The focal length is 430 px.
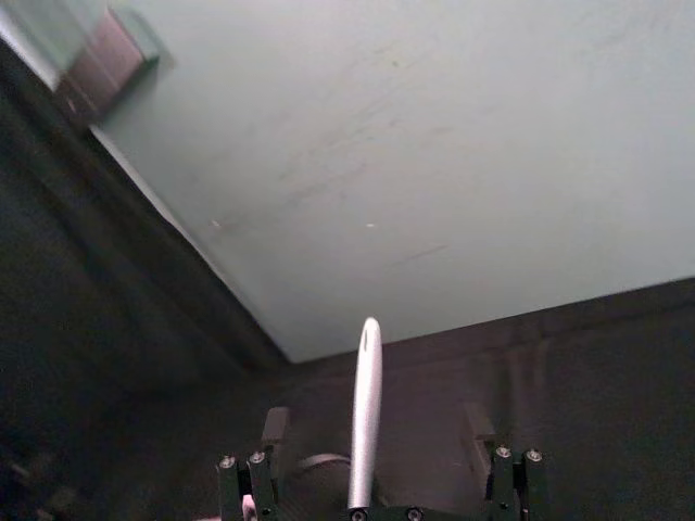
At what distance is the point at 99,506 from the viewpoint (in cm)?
59.2

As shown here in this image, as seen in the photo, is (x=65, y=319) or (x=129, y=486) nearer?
(x=129, y=486)

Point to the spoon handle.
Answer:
[366,417]

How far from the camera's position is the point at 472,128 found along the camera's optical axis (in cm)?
61.5

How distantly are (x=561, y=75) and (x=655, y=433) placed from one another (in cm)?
44.5

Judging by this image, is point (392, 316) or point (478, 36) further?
point (392, 316)

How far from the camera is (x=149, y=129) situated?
0.821 m

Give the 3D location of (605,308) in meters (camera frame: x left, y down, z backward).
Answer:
(-0.212, 0.039, -0.348)

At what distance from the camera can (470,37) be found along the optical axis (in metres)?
0.544

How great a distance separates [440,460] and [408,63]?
502 millimetres

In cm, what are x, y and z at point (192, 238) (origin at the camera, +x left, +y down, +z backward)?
(35.1, -5.2, -97.3)

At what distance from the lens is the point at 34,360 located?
2.559 ft

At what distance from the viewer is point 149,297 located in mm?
909

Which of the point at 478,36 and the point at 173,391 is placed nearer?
the point at 478,36

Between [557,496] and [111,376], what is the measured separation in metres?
0.853

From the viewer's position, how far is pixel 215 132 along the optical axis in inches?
30.48

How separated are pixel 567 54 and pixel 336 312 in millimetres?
650

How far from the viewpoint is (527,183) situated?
63.8 cm
